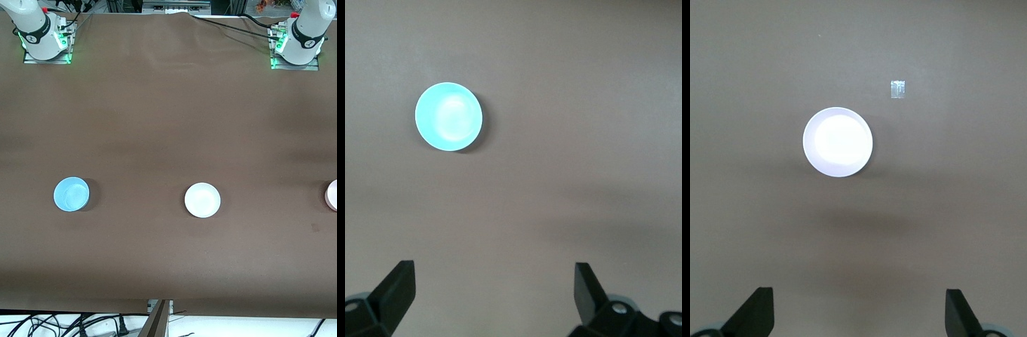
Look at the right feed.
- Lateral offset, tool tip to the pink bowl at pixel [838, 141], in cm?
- 6.6 centimeters left
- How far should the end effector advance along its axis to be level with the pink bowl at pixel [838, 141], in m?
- 0.381 meters
